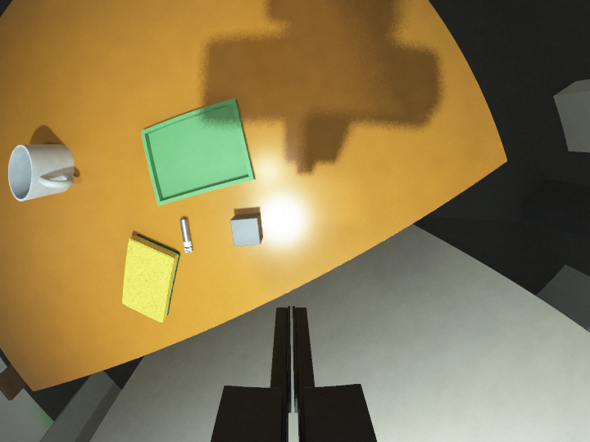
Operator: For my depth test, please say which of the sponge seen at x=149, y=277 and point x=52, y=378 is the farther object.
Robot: point x=52, y=378
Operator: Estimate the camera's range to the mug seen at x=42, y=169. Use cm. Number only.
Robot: 22.7
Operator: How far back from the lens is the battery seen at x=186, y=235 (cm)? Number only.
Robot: 31.1
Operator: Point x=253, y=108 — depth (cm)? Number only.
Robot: 28.9
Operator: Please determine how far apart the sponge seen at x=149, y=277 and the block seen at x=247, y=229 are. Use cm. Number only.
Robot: 15.7
